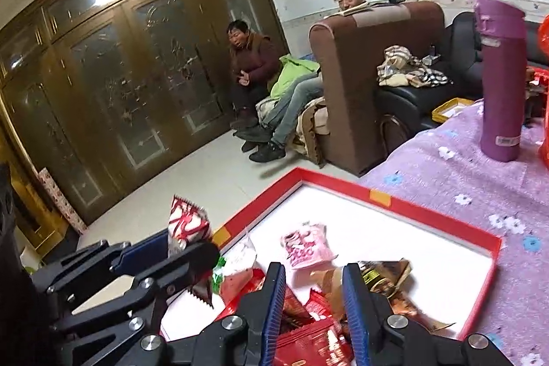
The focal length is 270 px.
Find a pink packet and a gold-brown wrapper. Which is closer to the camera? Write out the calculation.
Pink packet: at (307, 245), depth ~ 24.4 cm
Gold-brown wrapper: at (382, 273), depth ~ 19.0 cm
Depths: 19.0 < 24.4
Closer to the camera: gold-brown wrapper
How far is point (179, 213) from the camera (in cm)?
14.4
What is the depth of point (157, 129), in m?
2.536
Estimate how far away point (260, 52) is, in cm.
205.4
